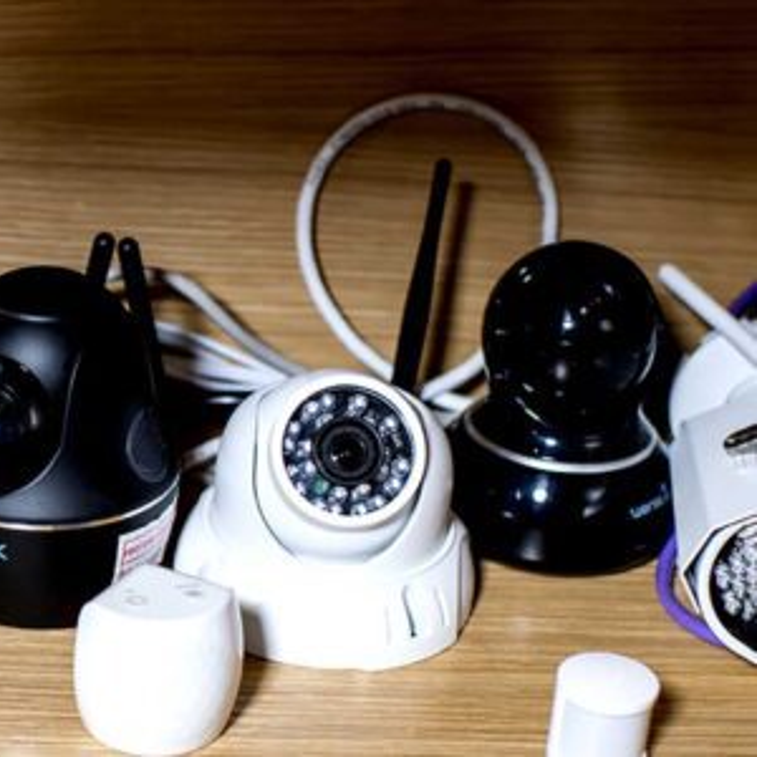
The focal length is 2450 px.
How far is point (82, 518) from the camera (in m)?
0.868
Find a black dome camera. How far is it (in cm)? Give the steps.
Location: (44, 442)
Edges: (8, 624), (99, 235)
Span in the image = sqrt((99 - 8)**2 + (624 - 235)**2) = 400 px
Physical span ~ 14.2 cm
Distance = focal length * physical span / span in the image = 2450 * 14.2 / 400 = 87.0 cm
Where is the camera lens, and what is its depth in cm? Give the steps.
Location: (346, 450)
Edges: (291, 417), (404, 485)
Span in the image = sqrt((404 - 291)**2 + (485 - 417)**2) = 132 px
Physical span ~ 4.8 cm
Distance = focal length * physical span / span in the image = 2450 * 4.8 / 132 = 89.1 cm
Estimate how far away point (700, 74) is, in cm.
99.9
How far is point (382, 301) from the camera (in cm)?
104.8
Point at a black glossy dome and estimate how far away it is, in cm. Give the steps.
Location: (571, 331)
Edges: (503, 394), (637, 266)
Span in the image = sqrt((637 - 503)**2 + (394 - 266)**2) = 185 px
Physical span ~ 6.9 cm
Distance = focal length * physical span / span in the image = 2450 * 6.9 / 185 = 91.4 cm
